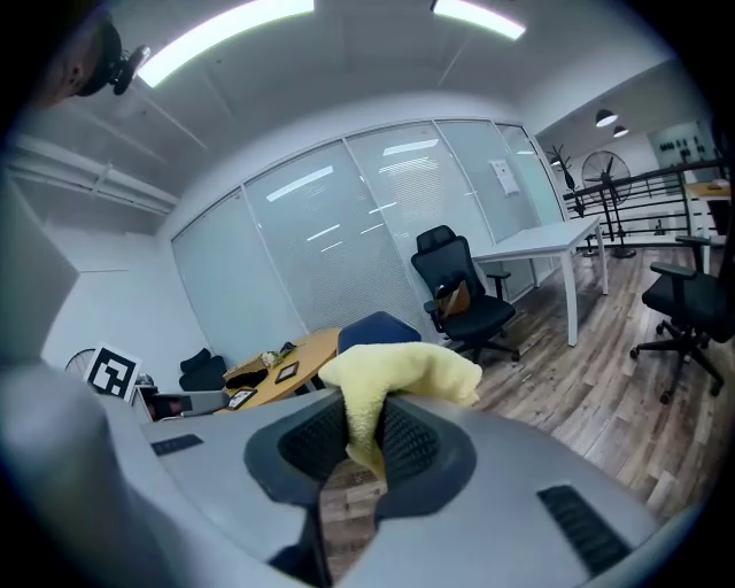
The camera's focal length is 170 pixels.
What is the true 3D distance from pixel x=255, y=169 to pixel x=288, y=335? (in m)
1.65
Estimate depth: pixel x=288, y=335. (in m)
1.49
does pixel x=232, y=371 sit closer to the lens than pixel x=225, y=329 does
Yep.
What is the distance between the camera and pixel x=255, y=169? (in m)
1.28
Find the distance between pixel x=384, y=405 and the camera. (in m)
0.09
